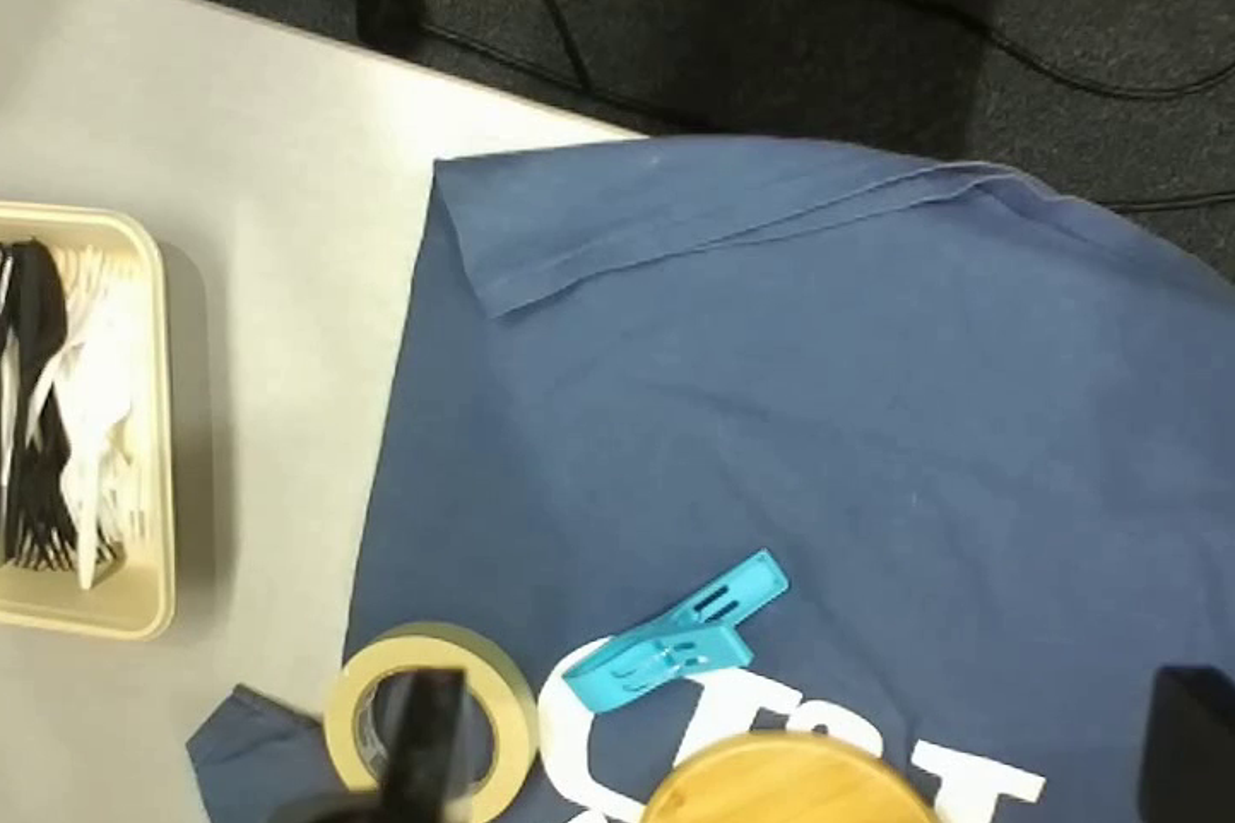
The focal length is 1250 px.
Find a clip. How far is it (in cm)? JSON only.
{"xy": [673, 637], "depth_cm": 61.6}
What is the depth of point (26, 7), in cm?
62.6
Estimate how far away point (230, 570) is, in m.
0.699
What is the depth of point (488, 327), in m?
0.603
